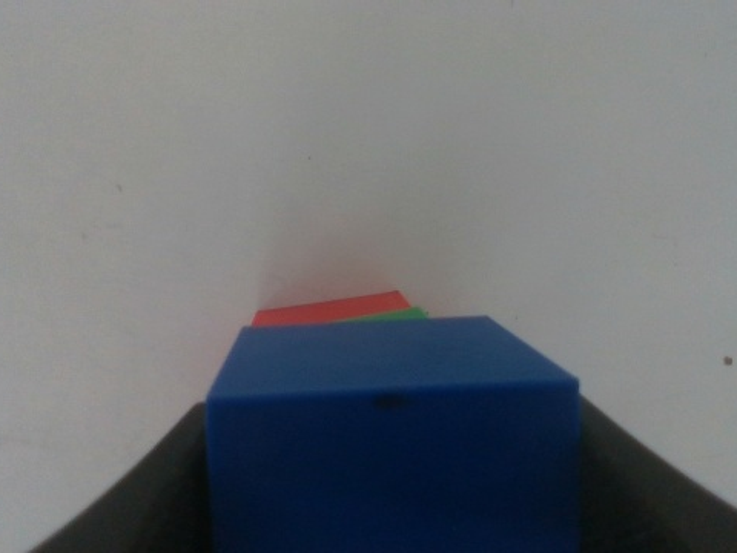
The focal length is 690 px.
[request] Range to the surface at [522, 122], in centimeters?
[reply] Estimated at 25.1 centimeters.
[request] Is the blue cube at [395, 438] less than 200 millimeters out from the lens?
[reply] Yes
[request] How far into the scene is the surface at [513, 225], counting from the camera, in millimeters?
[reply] Roughly 253 millimeters.
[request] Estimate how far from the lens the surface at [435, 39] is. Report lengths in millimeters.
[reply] The camera is 244 millimeters from the surface at [435, 39].
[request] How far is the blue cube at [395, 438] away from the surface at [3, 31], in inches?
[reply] roughly 7.7 inches
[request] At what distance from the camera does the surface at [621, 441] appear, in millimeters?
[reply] The surface at [621, 441] sits about 98 millimeters away.
